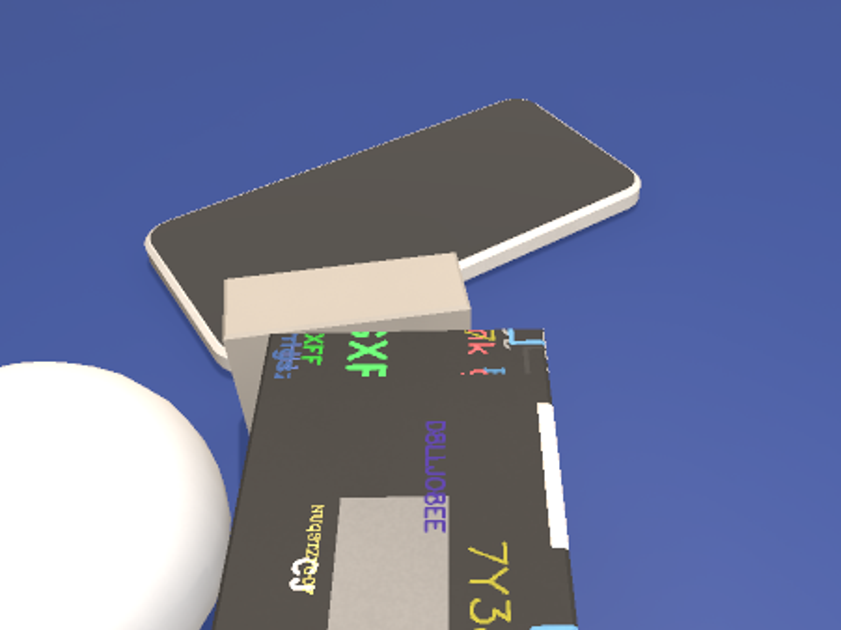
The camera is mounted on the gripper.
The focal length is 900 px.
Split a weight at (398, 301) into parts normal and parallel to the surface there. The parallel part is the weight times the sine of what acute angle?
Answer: 0°
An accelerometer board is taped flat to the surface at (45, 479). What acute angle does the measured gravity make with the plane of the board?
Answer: 65°
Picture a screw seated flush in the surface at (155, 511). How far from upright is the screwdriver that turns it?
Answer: 57°
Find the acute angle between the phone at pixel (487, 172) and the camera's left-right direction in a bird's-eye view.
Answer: 32°
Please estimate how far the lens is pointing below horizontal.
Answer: 42°
